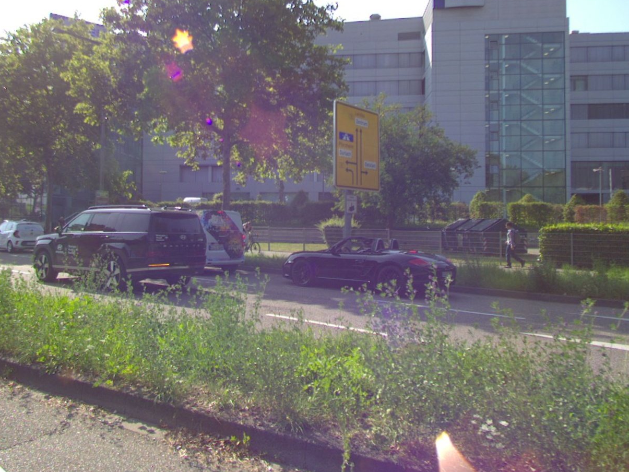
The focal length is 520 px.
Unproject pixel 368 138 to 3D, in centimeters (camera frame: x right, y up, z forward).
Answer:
(179, 316, 1746)

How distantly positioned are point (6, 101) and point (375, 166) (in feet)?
73.5

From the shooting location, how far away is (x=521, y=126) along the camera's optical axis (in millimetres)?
65509

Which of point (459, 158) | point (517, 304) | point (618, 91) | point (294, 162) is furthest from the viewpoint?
point (618, 91)

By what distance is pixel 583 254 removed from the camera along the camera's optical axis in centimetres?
1988

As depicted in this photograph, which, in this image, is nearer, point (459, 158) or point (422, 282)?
point (422, 282)

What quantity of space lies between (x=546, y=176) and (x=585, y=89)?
12.9 metres

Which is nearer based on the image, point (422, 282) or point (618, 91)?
point (422, 282)

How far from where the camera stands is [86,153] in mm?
29232

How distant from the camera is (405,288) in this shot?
10957mm

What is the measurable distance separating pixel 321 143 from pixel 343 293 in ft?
43.8

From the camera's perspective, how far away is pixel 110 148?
29956 millimetres

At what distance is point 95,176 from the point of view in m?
28.7

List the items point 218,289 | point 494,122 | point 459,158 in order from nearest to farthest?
1. point 218,289
2. point 459,158
3. point 494,122

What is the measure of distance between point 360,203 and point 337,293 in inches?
897

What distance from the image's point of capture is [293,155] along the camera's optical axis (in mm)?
21286

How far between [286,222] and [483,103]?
117 feet

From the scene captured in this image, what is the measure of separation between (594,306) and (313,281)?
5.71 m

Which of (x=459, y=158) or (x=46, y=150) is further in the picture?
(x=459, y=158)

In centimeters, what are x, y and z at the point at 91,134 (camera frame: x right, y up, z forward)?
(-1413, 616, 3145)

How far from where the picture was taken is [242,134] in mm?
20759

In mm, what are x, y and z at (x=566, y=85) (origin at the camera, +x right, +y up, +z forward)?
(29886, 17551, 64314)

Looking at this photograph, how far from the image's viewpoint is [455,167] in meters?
33.3
